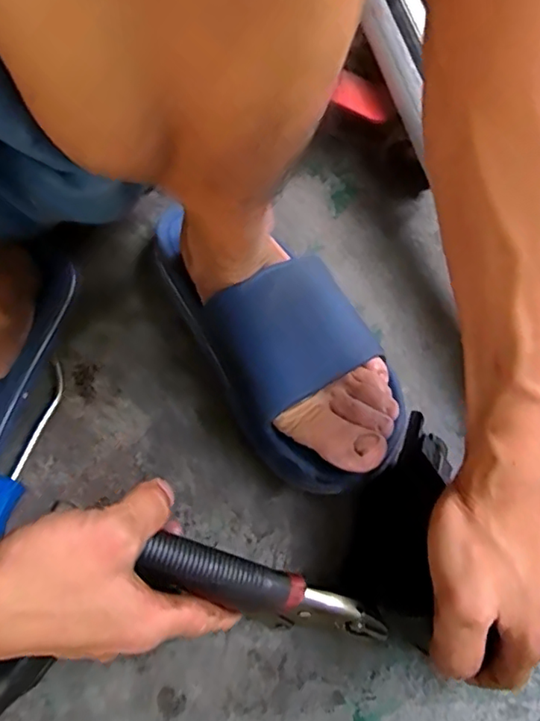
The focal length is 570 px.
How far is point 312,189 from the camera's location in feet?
1.77

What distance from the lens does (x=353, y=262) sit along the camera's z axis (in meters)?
0.50

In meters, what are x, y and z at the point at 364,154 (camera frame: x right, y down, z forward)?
(0.090, -0.196, 0.547)

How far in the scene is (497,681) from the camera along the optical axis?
0.32 metres

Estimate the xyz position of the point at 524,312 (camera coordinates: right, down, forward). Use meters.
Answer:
(0.111, -0.021, 0.250)

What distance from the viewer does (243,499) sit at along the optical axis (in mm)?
417

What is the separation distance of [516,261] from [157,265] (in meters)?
0.32

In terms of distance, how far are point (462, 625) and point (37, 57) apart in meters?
0.29

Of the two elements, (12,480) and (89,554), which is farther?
(12,480)

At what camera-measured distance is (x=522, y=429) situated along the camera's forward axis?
0.890ft

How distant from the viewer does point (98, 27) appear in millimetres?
137

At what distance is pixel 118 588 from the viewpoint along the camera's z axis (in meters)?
0.27

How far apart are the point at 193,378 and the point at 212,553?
0.553ft

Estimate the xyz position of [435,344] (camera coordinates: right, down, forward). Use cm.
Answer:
(13.4, -1.3, 46.4)

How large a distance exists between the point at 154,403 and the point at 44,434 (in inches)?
3.39

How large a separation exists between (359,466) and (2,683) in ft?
0.82

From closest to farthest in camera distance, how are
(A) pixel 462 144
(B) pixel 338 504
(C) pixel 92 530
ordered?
(A) pixel 462 144
(C) pixel 92 530
(B) pixel 338 504

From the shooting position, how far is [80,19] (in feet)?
0.44

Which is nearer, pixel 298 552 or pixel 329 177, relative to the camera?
pixel 298 552

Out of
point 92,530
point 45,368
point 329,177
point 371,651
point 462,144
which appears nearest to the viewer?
point 462,144

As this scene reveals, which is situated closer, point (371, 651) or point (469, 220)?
point (469, 220)

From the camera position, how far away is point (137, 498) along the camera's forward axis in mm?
288

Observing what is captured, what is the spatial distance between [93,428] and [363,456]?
216 mm
